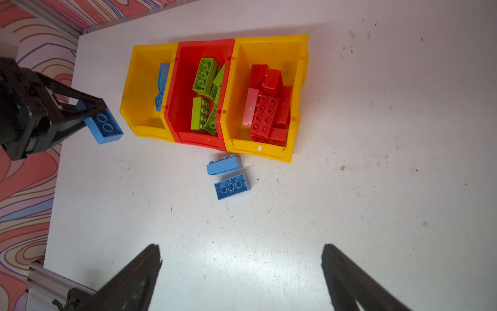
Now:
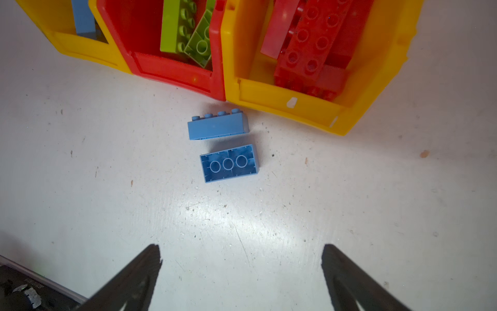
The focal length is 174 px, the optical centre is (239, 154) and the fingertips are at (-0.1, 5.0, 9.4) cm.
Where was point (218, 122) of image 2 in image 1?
[224, 162]
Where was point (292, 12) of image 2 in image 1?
[254, 107]
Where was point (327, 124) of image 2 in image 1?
[280, 157]
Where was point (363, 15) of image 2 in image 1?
[288, 104]
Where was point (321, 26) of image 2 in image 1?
[266, 112]
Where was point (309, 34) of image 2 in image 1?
[261, 116]
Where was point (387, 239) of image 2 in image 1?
[334, 225]
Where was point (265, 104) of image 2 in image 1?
[247, 150]
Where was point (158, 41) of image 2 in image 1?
[189, 125]
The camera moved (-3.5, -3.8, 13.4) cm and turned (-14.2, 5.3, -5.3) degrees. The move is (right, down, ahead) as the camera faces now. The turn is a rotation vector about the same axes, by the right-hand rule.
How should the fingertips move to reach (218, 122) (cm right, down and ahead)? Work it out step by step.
Match in image 1: (224, 162)
Lens distortion: small, but non-square pixels can throw off triangulation
Depth ≈ 18.6 cm
Right of the camera = (x - centre x) × depth / focal length = (218 - 239) × 18.6 / 174 = -2.2 cm
Down from the camera = (y - centre y) × depth / focal length = (122 - 154) × 18.6 / 174 = -3.4 cm
From the fingertips = (right, down, depth) - fingertips = (-2.2, -3.4, 18.6) - (-0.1, 5.0, 9.4) = (-2.1, -8.4, 9.2) cm
Between the fingers? no
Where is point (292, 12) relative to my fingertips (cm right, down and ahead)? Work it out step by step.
Match in image 1: (254, 107)
Lens distortion: small
Without the rotation = (254, 107) rotated by (14.2, -5.3, 5.3) degrees = (245, 58)
Shift in x = 245 - 292 = -47 px
Pixels from centre = 245 - 239 = 6 px
Depth = (focal length × move right - pixels from centre × move ahead) / shift = (174 × (-3.5) - 6 × 13.4) / (-47) = (-609 - 80.4) / (-47) = -689.4 / (-47) = 14.7 cm
Right of the camera ≈ 4.5 cm
Down from the camera ≈ -11.2 cm
From the fingertips = (right, down, depth) - fingertips = (4.5, -11.2, 14.7) - (-0.1, 5.0, 9.4) = (4.6, -16.2, 5.3) cm
Between the fingers? no
